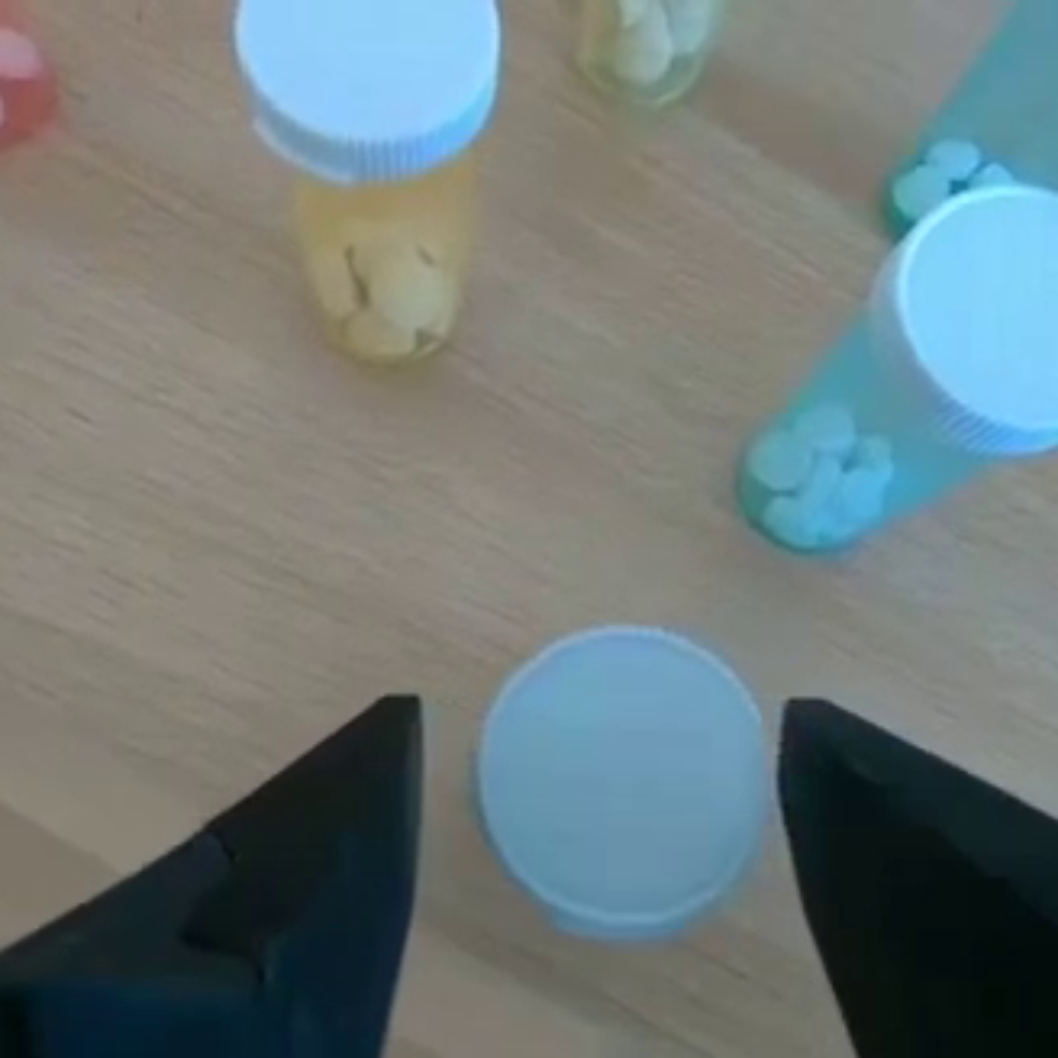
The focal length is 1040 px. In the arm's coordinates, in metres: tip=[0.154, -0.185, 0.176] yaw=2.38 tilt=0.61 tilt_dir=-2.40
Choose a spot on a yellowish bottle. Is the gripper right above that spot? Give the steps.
Yellowish bottle: at (369, 69)
Where the gripper would land: (561, 776)
Error right in the image: about -0.025 m
Error up in the image: about 0.066 m
Image right, in the arm's axes = (cos(yaw), sin(yaw)) = (cos(2.38), sin(2.38)) = (-0.724, 0.690)
Image up, in the arm's axes = (-sin(yaw), cos(yaw)) = (-0.690, -0.724)
Move = error right * image right + error up * image up = -0.025 * (-0.724, 0.690) + 0.066 * (-0.690, -0.724) = (-0.027, -0.065) m
New position = tip + move = (0.154, -0.185) + (-0.027, -0.065) = (0.127, -0.250) m
Distance to move = sqrt((-0.027)^2 + (-0.065)^2) = 0.070 m
Lined up (within 0.02 m)? 0.070 >= 0.02, so no
